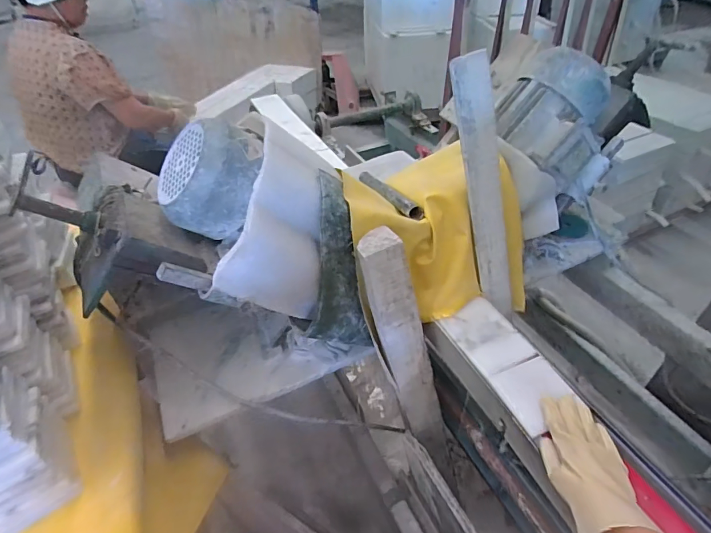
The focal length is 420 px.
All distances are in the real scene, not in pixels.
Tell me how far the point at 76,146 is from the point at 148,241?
44.11 inches

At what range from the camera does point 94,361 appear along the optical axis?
0.691 metres

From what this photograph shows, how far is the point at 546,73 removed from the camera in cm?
71.0

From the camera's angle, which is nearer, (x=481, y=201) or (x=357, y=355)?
(x=481, y=201)

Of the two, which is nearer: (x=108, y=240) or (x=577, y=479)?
(x=577, y=479)

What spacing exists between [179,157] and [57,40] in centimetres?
103.0

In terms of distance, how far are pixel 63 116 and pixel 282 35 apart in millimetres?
1372

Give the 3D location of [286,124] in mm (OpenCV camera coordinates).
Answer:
(-225, -461, 1356)

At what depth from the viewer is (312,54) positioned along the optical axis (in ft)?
7.524

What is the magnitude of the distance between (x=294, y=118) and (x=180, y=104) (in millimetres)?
740

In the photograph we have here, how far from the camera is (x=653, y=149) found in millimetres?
1509

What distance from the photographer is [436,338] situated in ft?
2.419

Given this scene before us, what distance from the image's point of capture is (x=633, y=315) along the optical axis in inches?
46.01

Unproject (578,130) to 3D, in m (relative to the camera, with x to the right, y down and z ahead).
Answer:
(0.361, -0.221, 0.676)

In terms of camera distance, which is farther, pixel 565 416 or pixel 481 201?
pixel 481 201

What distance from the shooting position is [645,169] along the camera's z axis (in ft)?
5.123

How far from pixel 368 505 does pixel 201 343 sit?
2.610ft

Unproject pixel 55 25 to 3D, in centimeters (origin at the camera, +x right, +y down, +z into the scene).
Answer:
(-90.2, -72.3, 125.3)

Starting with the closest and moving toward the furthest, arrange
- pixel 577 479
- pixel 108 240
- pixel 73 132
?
1. pixel 577 479
2. pixel 108 240
3. pixel 73 132

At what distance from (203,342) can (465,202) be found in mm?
579

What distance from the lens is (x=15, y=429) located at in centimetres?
45.2

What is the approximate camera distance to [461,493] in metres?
1.230

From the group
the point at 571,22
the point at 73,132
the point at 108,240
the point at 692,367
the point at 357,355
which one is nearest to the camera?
the point at 108,240
